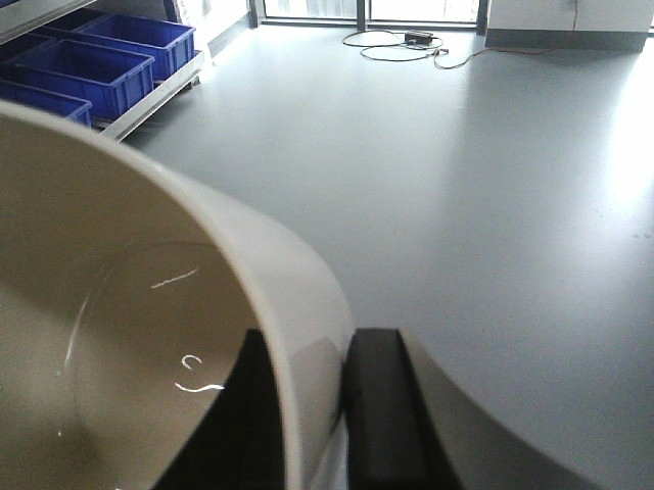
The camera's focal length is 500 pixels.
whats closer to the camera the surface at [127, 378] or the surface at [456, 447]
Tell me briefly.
The surface at [456, 447] is the nearer one.

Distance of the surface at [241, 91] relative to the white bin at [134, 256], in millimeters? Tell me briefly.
My estimate is 2805 mm.

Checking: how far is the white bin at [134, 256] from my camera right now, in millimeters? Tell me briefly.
Approximately 169 mm.

